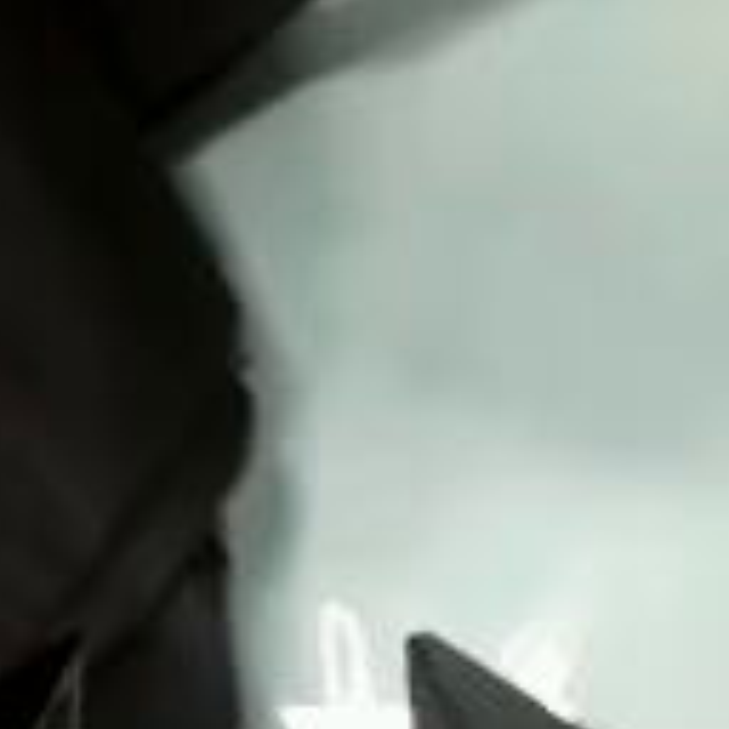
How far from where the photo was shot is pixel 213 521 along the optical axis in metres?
0.23

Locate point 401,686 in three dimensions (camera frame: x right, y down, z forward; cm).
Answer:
(0.6, 5.6, 22.7)

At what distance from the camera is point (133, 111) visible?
0.649 feet

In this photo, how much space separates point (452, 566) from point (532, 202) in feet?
0.21

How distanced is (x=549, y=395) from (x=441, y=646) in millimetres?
39

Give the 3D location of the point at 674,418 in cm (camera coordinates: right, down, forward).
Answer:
(4.1, 0.7, 18.0)

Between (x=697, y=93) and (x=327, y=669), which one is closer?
(x=697, y=93)

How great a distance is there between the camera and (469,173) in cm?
17.9

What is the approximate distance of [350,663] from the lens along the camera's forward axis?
23.2 centimetres

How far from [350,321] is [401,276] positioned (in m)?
0.01

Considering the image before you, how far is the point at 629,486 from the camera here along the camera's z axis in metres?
0.19

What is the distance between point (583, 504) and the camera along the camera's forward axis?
193 millimetres

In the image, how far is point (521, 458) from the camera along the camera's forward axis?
0.20m

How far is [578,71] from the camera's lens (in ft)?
0.54

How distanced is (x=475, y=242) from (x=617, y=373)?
0.03 m

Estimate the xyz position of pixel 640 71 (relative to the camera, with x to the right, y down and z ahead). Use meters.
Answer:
(0.033, -0.035, 0.162)

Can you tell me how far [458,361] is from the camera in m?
0.19
